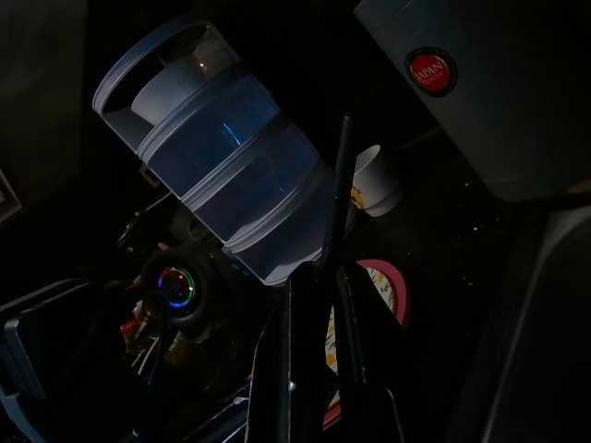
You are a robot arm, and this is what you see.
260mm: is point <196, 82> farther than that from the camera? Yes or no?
yes
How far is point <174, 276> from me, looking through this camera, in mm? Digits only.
694
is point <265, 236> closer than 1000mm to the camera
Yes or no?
yes
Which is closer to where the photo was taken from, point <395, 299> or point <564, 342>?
point <564, 342>
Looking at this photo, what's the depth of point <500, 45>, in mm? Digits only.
285
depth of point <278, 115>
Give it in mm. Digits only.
599
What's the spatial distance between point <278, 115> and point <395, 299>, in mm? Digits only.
372
